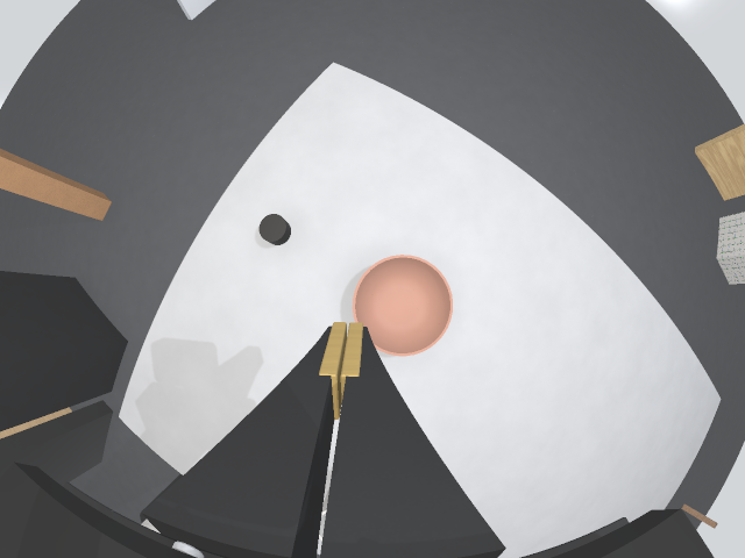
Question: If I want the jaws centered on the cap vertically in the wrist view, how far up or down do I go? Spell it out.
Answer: up: two centimetres

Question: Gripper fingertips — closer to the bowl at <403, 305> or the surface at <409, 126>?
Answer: the bowl

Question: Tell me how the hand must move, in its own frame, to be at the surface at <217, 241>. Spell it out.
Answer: left: nineteen centimetres, up: one centimetre and forward: twenty-four centimetres

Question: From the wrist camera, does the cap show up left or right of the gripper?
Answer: left

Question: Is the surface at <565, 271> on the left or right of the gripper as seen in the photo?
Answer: right

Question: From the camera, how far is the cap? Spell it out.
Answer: thirty-three centimetres

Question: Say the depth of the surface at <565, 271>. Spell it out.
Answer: thirty-seven centimetres

